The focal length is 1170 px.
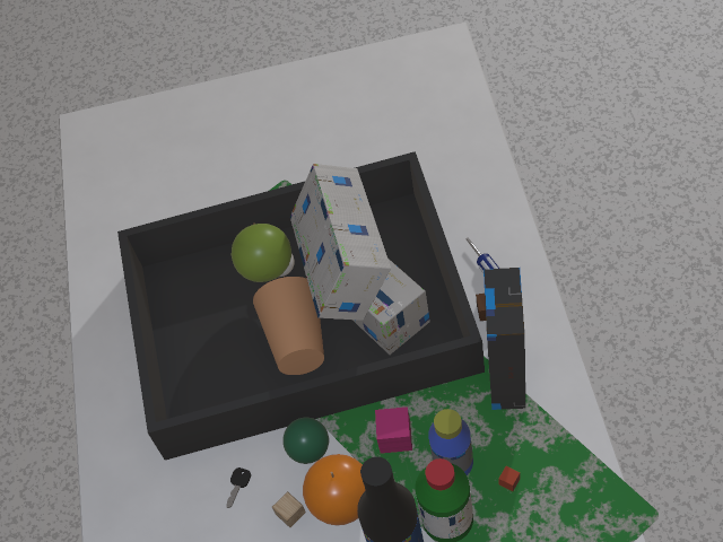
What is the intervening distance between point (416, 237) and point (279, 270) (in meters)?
0.199

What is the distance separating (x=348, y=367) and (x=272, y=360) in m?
0.097

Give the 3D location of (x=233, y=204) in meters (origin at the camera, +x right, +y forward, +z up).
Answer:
(-0.166, 1.512, 0.086)

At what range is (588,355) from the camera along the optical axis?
2475 millimetres

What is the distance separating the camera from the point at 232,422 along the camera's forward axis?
136.9 cm

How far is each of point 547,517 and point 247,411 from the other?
0.361 metres

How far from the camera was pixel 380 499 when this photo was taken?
3.710ft

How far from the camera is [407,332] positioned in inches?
56.55

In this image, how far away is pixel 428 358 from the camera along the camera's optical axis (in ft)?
4.453

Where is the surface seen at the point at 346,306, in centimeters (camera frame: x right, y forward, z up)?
(-1.8, 137.5, -4.2)

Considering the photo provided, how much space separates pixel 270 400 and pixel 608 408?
1.225m

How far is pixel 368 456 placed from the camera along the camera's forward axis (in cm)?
137.3

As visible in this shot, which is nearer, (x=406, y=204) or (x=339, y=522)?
(x=339, y=522)

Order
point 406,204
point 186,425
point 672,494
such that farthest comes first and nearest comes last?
point 672,494 > point 406,204 > point 186,425

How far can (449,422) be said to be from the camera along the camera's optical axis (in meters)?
1.268

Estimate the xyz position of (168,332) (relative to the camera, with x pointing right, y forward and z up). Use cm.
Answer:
(-24.7, 150.1, -7.9)

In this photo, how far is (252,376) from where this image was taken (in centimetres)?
145.0

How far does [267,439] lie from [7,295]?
60.52 inches

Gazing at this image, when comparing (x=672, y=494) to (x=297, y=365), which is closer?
(x=297, y=365)

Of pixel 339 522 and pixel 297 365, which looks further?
pixel 297 365

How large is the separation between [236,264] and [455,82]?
1.502 feet

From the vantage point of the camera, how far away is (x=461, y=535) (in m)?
1.295

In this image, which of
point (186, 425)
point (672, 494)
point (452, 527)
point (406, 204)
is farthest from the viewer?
point (672, 494)
